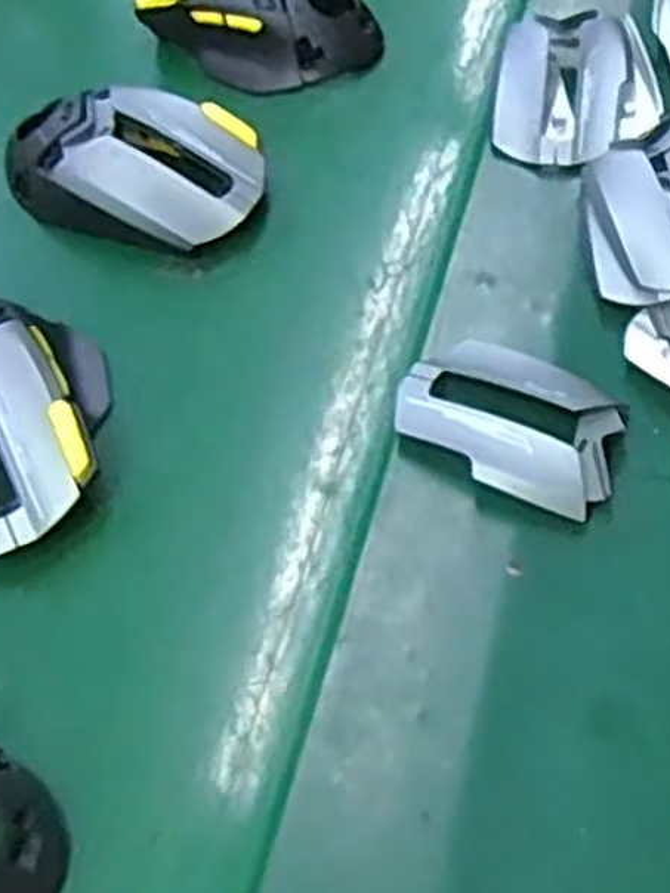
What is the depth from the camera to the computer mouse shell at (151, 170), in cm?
45.7
